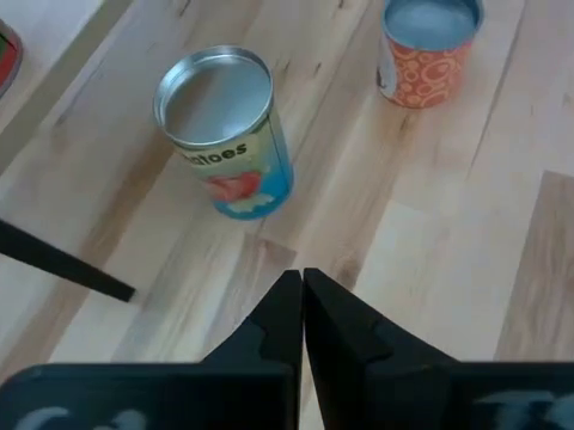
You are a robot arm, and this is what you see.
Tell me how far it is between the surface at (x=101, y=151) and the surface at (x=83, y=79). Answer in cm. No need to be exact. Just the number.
9
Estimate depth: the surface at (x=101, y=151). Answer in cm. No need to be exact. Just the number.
33
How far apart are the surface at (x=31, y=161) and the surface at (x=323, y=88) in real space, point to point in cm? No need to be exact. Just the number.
27
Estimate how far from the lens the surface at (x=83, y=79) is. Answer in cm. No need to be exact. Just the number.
37
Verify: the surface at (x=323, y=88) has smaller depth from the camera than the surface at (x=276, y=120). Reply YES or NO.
NO
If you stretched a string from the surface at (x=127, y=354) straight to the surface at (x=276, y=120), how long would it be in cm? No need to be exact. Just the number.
19
